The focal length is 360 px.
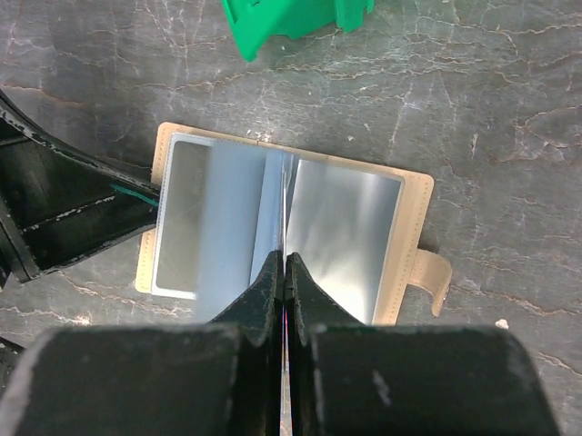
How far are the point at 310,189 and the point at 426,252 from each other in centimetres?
7.5

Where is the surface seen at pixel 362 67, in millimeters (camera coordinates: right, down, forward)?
(40, -83, 193)

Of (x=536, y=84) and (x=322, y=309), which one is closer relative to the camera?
(x=322, y=309)

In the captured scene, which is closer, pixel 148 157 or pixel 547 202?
pixel 547 202

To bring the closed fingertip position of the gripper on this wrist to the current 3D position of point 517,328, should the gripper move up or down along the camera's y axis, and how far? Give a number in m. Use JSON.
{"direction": "down", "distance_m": 0.044}

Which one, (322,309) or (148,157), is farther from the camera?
(148,157)

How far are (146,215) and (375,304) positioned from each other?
141 millimetres

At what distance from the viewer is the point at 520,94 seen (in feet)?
0.599

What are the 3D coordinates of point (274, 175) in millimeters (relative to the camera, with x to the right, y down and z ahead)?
(-9, -25, 205)

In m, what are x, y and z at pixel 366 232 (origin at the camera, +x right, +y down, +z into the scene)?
(0.044, 0.007, 0.203)

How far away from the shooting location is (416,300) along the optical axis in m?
0.207

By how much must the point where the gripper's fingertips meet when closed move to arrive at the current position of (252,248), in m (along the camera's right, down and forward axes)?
(-0.020, 0.000, 0.063)

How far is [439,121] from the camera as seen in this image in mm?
191

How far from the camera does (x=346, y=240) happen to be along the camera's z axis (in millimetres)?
204

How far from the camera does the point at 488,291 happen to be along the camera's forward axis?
20.0 centimetres

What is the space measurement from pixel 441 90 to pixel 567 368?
0.171 meters

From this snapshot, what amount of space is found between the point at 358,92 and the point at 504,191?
95mm

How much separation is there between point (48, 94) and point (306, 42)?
16.8 cm

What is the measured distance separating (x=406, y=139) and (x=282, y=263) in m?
0.110

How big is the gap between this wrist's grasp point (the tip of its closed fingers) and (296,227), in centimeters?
5.8

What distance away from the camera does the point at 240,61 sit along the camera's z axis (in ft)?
0.668

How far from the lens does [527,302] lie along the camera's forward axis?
7.76 inches

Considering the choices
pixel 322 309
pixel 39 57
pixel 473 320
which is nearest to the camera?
pixel 322 309

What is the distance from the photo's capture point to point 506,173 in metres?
0.189

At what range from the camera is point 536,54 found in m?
0.179

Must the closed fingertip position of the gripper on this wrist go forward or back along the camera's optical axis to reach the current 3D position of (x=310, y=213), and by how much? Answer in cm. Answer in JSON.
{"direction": "forward", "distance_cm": 5.5}

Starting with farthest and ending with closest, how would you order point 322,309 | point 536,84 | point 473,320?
point 473,320 > point 536,84 > point 322,309
